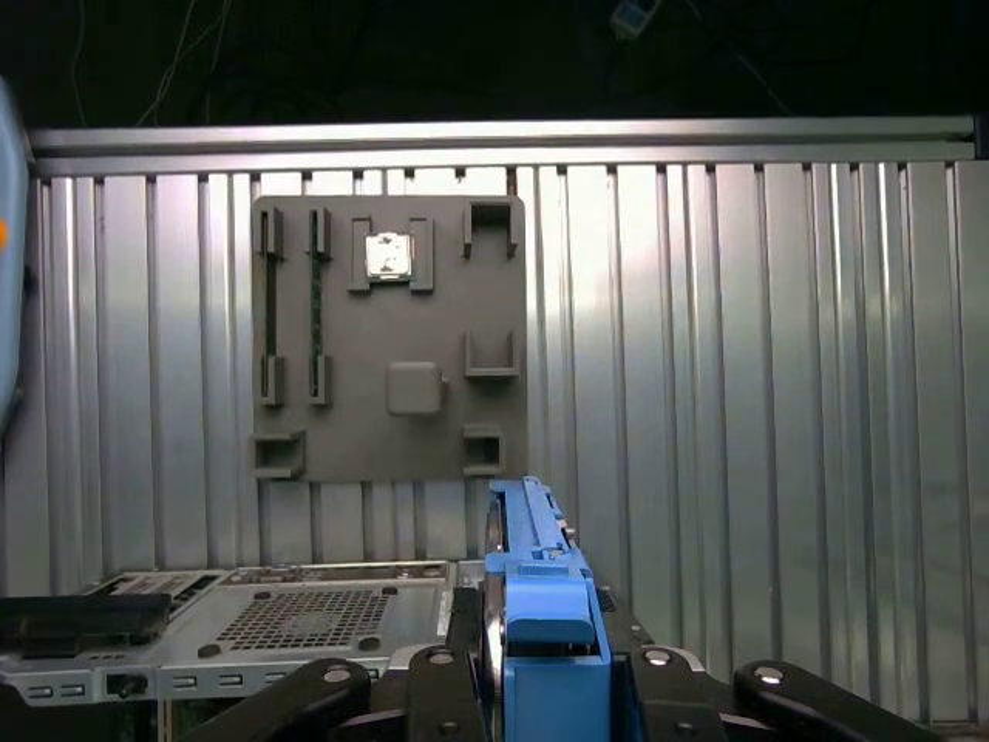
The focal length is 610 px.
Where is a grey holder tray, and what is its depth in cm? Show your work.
Position in the image: (390, 297)
Opposite edges: (389, 197), (389, 478)
Apparent span = 478 - 197 = 281 px
Real span ≈ 21.3 cm
Distance from the camera = focal length × real span / apparent span = 610 × 21.3 / 281 = 46.2 cm
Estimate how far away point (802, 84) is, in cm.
134.7
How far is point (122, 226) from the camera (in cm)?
46.2
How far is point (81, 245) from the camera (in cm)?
46.0
